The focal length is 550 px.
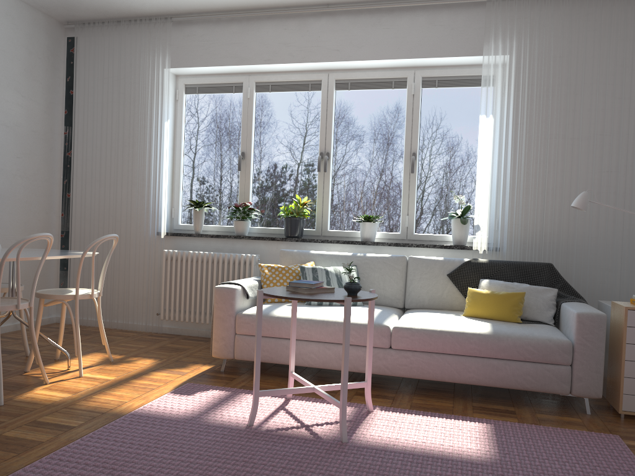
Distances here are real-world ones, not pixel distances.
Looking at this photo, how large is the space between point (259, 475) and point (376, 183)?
10.3 feet

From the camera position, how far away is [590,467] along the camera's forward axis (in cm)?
240

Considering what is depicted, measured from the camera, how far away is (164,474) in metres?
2.15

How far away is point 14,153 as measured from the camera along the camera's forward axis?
15.8 ft

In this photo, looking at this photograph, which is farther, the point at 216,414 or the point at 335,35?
the point at 335,35

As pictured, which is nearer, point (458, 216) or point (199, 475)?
point (199, 475)

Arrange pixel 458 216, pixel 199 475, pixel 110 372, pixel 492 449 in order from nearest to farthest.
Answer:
pixel 199 475 → pixel 492 449 → pixel 110 372 → pixel 458 216

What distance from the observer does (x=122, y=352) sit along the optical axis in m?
4.25

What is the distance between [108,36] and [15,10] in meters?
0.77

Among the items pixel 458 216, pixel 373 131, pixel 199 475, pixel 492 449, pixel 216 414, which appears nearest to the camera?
pixel 199 475

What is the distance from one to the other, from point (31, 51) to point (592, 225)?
497cm

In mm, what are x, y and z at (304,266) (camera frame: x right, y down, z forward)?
(-95, 139, 4114)

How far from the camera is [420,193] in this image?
475cm

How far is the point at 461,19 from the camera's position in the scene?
4394 millimetres

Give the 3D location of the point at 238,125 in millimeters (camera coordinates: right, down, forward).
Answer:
(-743, -1149, 5170)

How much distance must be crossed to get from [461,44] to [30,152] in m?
3.88

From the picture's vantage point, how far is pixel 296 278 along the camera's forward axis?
414 cm

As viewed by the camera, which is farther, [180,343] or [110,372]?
[180,343]

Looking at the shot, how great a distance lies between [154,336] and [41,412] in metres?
2.08

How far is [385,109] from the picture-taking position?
4815mm

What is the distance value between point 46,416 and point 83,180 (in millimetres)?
2980

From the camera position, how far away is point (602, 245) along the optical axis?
13.4ft

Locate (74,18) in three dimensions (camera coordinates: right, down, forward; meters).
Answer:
(-2.29, -2.16, 5.18)
